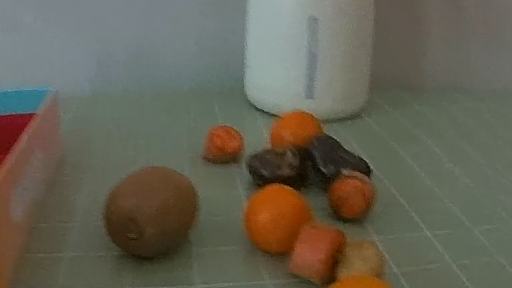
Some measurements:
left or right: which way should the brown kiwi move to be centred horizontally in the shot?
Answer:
right
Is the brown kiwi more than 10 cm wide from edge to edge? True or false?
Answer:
False.
